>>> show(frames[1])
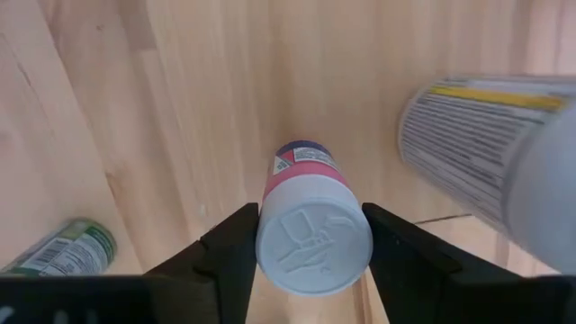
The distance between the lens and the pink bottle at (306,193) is 9.2 centimetres.
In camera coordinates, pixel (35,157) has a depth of 21.1 centimetres.
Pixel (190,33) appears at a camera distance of 15.3 centimetres.
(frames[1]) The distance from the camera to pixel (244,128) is 17.1 centimetres.
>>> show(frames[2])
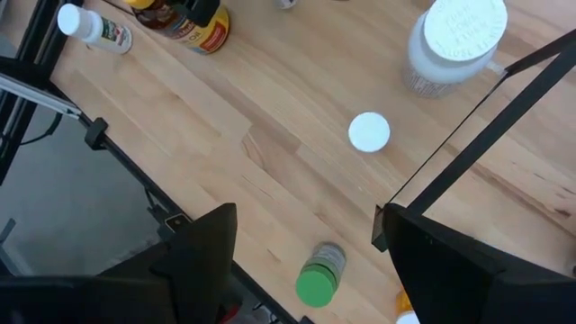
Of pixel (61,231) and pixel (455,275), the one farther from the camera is pixel (61,231).
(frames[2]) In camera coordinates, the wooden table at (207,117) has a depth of 47.2 centimetres.
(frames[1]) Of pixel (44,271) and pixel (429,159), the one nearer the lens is pixel (429,159).
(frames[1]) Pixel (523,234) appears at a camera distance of 9.4 centimetres.
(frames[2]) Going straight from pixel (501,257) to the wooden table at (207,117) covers 45.4 centimetres.
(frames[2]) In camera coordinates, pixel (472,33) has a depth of 19.9 centimetres.
